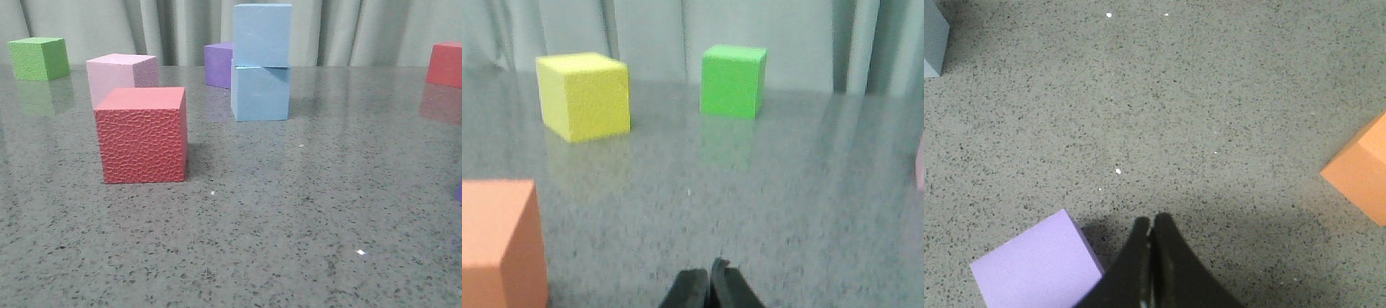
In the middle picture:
Could you tell me the width of the grainy yellow cube located at (584, 96)?

Approx. 8.2 cm.

Compare the bright green cube located at (733, 81) with the grainy yellow cube located at (584, 96): which one is closer to the camera?

The grainy yellow cube.

Figure out whether the pleated grey curtain located at (650, 26) or the smooth orange cube located at (466, 288) is nearer the camera.

The smooth orange cube.

